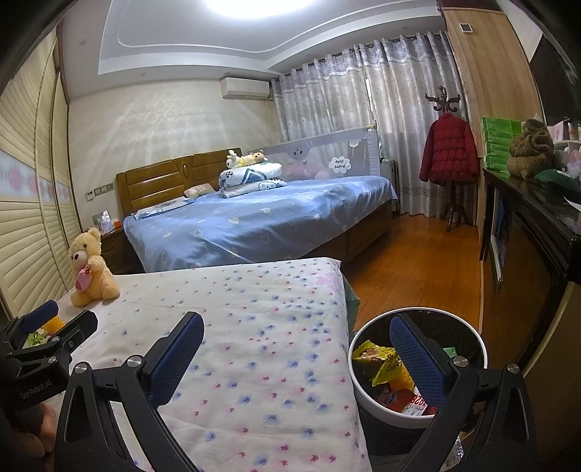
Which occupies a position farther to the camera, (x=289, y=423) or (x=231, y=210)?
(x=231, y=210)

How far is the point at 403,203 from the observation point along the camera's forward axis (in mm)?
2324

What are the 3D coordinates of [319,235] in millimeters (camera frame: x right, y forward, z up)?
(122, 1054, 66)

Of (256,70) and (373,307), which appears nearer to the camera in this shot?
(373,307)

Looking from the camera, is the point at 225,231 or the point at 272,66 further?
the point at 272,66

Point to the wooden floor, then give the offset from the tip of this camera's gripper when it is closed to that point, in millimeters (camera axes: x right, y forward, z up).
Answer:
(418,276), offset (747, 1066, -125)

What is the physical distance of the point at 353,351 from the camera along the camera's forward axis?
0.859 ft

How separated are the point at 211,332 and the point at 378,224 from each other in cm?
155.0

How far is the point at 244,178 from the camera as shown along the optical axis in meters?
1.847

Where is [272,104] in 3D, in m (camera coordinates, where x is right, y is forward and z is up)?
(-0.339, 3.016, 2.297)

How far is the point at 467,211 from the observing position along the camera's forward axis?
1794 mm

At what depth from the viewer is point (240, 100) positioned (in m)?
2.676

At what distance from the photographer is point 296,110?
279.4 cm

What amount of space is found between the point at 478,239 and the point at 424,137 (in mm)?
1203

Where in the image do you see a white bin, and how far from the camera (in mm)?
(363, 392), 200 mm

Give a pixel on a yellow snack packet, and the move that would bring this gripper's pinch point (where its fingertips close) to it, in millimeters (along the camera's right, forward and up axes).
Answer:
(378,361), offset (105, 114, -105)

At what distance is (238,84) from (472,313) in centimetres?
351.0

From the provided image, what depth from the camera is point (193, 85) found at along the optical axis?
213.2 centimetres

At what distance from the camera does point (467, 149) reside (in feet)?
4.381

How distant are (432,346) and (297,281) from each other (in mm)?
352
